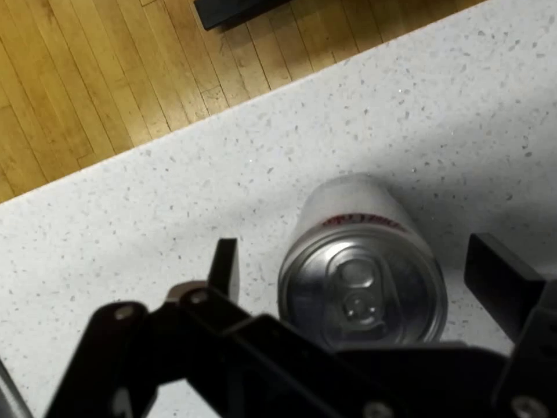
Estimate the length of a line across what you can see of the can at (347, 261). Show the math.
True size ≈ 4.9 cm
Endpoints: (282, 265), (434, 258)
Size in the image = sqrt((434 - 282)^2 + (265 - 258)^2) = 152 px
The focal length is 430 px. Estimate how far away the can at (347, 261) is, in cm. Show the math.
Distance from the camera = focal length * true size / size in the image = 430 * 4.9 / 152 = 13.9 cm
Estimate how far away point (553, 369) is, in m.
0.081
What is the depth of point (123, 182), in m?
0.248
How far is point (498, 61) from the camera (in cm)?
21.0
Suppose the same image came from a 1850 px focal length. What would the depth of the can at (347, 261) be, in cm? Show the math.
Distance from the camera = focal length * true size / size in the image = 1850 * 4.9 / 152 = 59.6 cm
